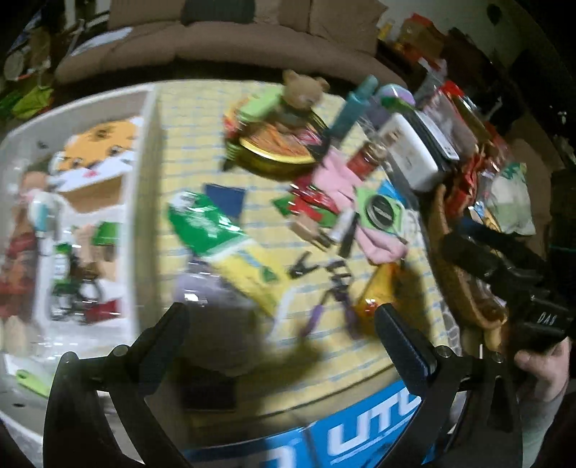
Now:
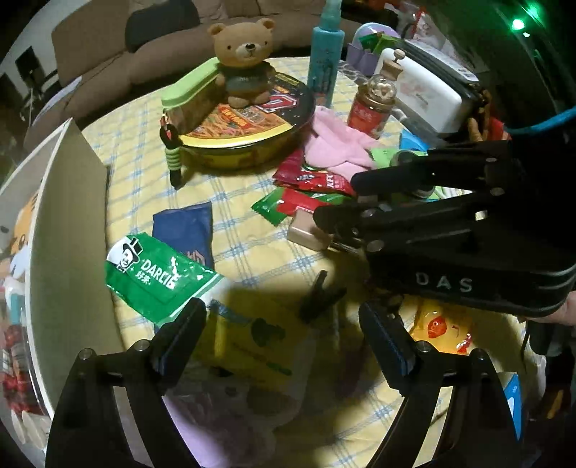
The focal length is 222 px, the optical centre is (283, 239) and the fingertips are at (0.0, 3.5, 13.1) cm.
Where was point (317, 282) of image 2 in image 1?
[302, 258]
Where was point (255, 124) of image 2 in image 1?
[290, 148]
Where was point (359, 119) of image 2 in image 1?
[355, 163]
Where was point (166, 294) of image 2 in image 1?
[209, 237]
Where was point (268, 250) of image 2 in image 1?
[277, 230]
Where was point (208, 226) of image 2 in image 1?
[241, 204]
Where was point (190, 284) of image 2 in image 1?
[227, 236]
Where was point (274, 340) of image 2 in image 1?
[273, 283]
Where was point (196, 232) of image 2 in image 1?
[234, 205]
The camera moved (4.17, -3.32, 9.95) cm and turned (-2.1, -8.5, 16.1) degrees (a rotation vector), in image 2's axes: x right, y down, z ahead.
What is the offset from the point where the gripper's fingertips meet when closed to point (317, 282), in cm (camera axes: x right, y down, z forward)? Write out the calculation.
In image 1: (302, 258)
Lens distortion: small
Corrected for the turn = (302, 258) rotated by (2.1, 8.5, -16.1) degrees = (339, 239)
Disparity in y = 239 - 282 = -43 px
Pixels from centre = 239 - 239 = 0 px
Depth = (focal length * move down - pixels from centre * move ahead) / disparity = (222 * (-3.32) - 0 * 9.95) / (-43) = (-737.04 - 0) / (-43) = -737.04 / (-43) = 17.1 cm
Right of the camera = (x - centre x) * depth / focal length = (317 - 283) * 17.1 / 222 = 2.6 cm
Down from the camera = (y - centre y) * depth / focal length = (282 - 239) * 17.1 / 222 = 3.3 cm
From the fingertips = (right, down, depth) - fingertips = (2.6, 3.3, 17.1) - (0.0, 3.5, 13.1) = (2.6, -0.2, 4.0) cm
Between the fingers? no
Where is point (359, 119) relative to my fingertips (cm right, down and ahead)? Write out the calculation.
In image 1: (355, 163)
Lens distortion: too large to triangulate
Estimated depth ≈ 23.2 cm
Right of the camera ≈ 9.3 cm
Down from the camera ≈ -14.6 cm
From the fingertips = (right, down, depth) - fingertips = (9.3, -14.6, 23.2) - (0.0, 3.5, 13.1) = (9.3, -18.1, 10.1) cm
Between the fingers? no
